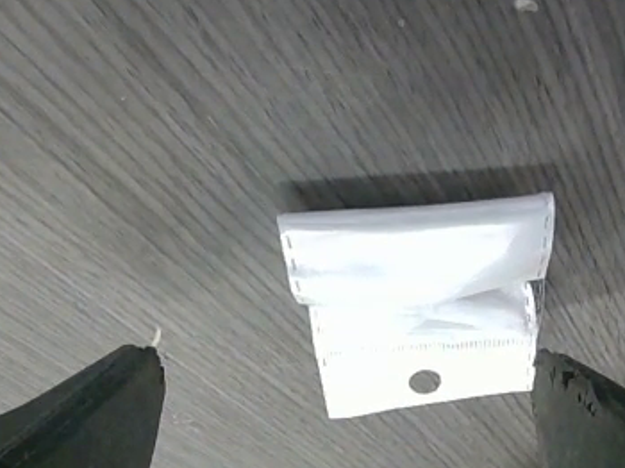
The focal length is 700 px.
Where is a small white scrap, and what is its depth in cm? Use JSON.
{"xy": [416, 295], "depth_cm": 14.4}
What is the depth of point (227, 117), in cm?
12.2
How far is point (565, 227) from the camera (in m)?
0.141
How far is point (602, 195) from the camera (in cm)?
13.4
